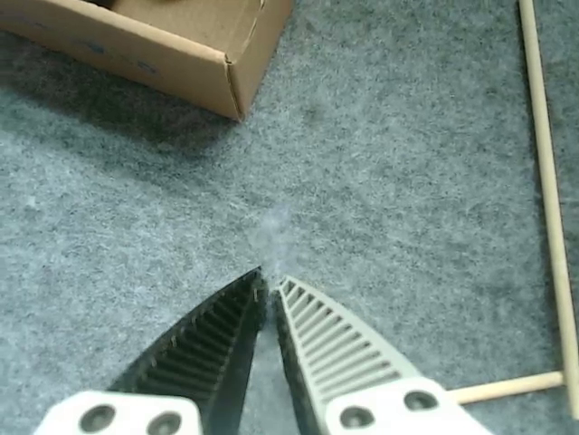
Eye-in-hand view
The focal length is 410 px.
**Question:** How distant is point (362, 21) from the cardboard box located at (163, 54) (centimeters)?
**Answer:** Approximately 10.1 centimeters

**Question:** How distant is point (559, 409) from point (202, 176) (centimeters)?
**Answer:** Approximately 18.3 centimeters

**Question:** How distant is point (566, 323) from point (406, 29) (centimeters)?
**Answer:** Approximately 14.9 centimeters

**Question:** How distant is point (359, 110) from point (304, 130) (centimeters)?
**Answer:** Approximately 2.7 centimeters

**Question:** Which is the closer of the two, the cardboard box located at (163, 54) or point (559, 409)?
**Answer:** The cardboard box located at (163, 54)

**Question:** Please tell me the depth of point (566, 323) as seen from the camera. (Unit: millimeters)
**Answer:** Approximately 172 millimeters

